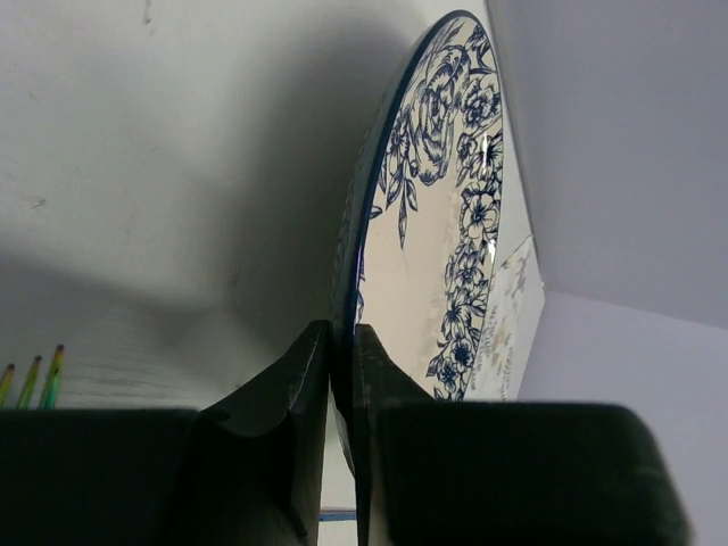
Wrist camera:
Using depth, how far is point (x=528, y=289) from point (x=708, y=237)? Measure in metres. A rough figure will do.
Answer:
0.24 m
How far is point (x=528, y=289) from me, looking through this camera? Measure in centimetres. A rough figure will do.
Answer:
71 cm
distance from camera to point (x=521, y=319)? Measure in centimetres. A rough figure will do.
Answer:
72 cm
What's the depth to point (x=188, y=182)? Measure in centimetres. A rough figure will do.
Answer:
13 cm
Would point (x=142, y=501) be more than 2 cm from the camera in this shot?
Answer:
Yes
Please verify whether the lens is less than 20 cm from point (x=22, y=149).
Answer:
Yes
